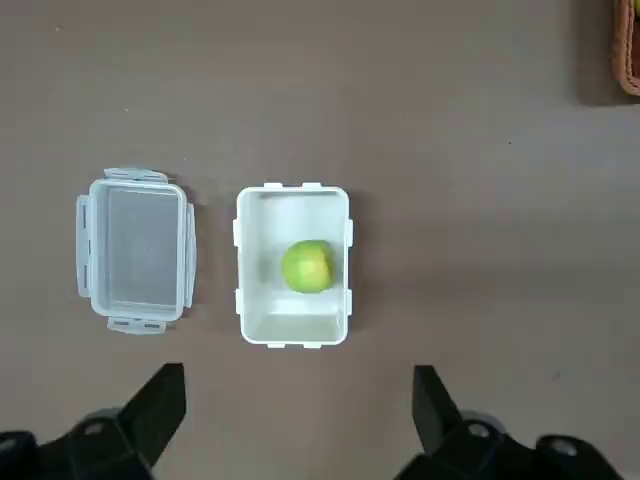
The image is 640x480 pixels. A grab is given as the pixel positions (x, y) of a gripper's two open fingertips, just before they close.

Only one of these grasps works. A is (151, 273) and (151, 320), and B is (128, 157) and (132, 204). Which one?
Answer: B

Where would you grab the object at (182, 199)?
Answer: [[73, 261], [122, 251]]

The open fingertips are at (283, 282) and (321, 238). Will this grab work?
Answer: Yes

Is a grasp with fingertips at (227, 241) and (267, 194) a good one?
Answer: No

